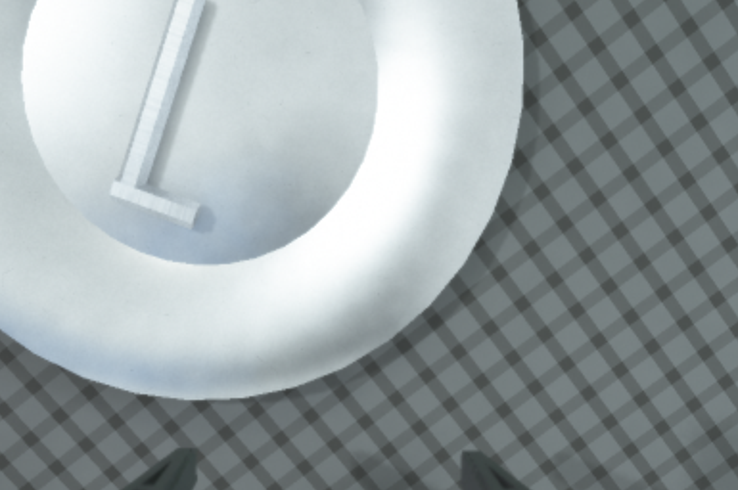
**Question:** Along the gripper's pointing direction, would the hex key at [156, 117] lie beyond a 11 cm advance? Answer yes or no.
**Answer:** no

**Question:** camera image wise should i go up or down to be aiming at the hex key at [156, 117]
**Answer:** up

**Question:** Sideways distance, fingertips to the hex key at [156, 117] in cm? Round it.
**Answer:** left 5 cm

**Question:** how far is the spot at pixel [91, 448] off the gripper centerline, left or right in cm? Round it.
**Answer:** left 8 cm

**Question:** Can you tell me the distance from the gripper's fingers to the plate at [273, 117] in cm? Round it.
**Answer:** 11 cm

